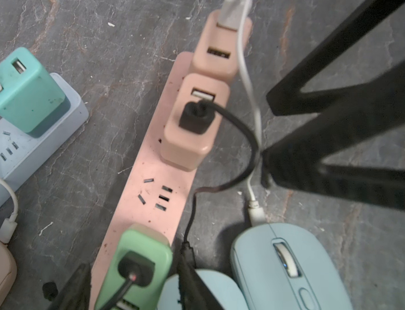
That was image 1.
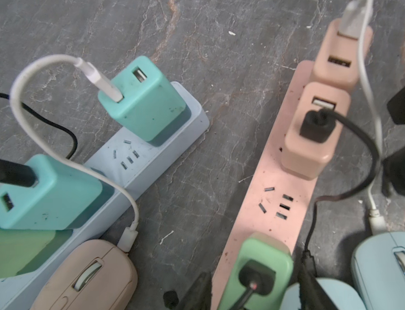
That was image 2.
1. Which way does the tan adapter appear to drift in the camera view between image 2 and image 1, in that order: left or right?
Left
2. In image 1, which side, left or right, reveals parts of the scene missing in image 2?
Right
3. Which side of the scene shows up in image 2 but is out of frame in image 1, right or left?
Left
